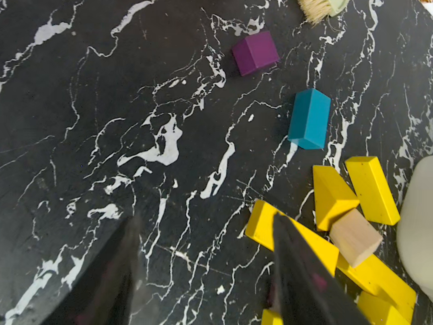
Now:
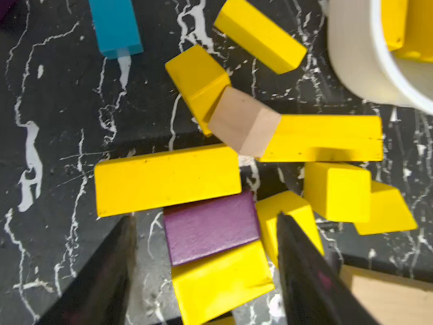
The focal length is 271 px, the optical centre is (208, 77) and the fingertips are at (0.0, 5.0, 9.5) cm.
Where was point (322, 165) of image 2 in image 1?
[382, 301]
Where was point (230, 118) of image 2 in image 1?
[359, 232]
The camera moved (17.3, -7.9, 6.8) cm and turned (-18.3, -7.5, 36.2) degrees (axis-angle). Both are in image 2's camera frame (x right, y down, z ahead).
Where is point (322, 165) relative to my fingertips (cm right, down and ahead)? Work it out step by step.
Match in image 1: (382, 301)
Lens distortion: small
With the camera's turn undone = (382, 301) rotated by (18.3, 7.5, -36.2) degrees = (484, 60)
Shift in x = 484 − 322 = 162 px
Pixels from centre = 484 − 208 = 276 px
Depth = (focal length × move right − pixels from centre × move ahead) ÷ shift = (271 × 17.3 − 276 × 6.8) ÷ 162 = (4688.3 − 1876.8) ÷ 162 = 2811.5 ÷ 162 = 17.4 cm
Right of the camera ≈ 7.3 cm
Down from the camera ≈ 5.3 cm
Offset = (right, down, depth) − fingertips = (7.3, 5.3, 17.4) − (0.0, 5.0, 9.5) = (7.3, 0.3, 7.9) cm
Would the fingertips close on that exact spot? no
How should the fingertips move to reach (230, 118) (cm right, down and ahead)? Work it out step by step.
Match in image 1: (359, 232)
Lens distortion: small
With the camera's turn undone = (359, 232) rotated by (18.3, 7.5, -36.2) degrees = (436, 19)
Shift in x = 436 − 230 = 206 px
Pixels from centre = 436 − 208 = 228 px
Depth = (focal length × move right − pixels from centre × move ahead) ÷ shift = (271 × 17.3 − 228 × 6.8) ÷ 206 = (4688.3 − 1550.4) ÷ 206 = 3137.9 ÷ 206 = 15.2 cm
Right of the camera ≈ 1.3 cm
Down from the camera ≈ 2.1 cm
Offset = (right, down, depth) − fingertips = (1.3, 2.1, 15.2) − (0.0, 5.0, 9.5) = (1.3, -2.9, 5.7) cm
Would the fingertips close on that exact spot? no
